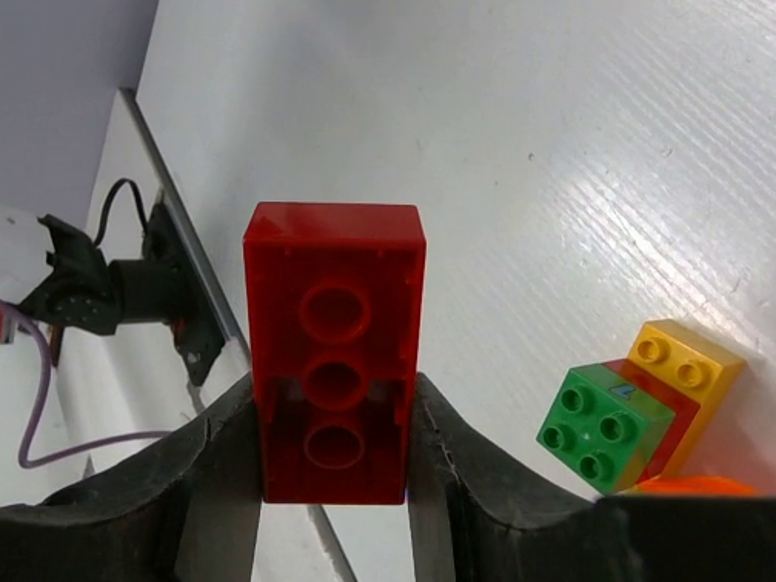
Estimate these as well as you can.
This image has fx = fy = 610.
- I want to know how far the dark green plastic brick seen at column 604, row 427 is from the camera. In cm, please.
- Roughly 19.7 centimetres from the viewpoint.
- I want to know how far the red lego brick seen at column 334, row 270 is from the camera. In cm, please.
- Roughly 10.7 centimetres from the viewpoint.
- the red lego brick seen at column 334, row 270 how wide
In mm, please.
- I'd estimate 31 millimetres.
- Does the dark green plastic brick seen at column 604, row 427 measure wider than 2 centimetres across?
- yes
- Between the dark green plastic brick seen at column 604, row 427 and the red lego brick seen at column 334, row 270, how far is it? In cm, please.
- Roughly 13.2 centimetres.
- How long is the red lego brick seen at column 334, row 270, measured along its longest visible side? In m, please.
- Somewhere around 0.064 metres.
